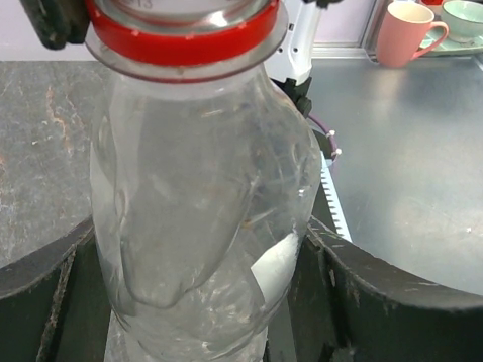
Query: The pink mug gets reached by a sideways scan starting at the image centre if the scan goes which way, right or left?
Result: Right
Query: If you had to point to where the pink mug isn't, would you point left or right of centre?
Result: Left
